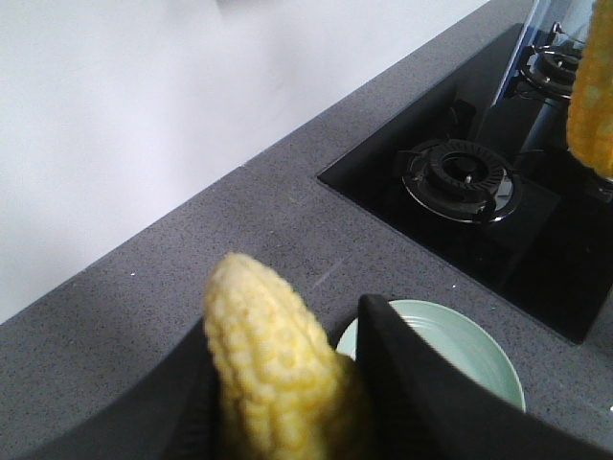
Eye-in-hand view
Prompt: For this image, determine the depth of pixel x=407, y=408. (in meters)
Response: 0.073 meters

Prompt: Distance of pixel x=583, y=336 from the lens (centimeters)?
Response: 56.6 centimeters

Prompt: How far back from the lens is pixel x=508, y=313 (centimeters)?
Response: 58.7 centimeters

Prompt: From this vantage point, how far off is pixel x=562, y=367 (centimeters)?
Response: 54.1 centimeters

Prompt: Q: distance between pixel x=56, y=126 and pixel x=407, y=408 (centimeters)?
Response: 48.3 centimeters

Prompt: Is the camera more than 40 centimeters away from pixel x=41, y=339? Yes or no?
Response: yes

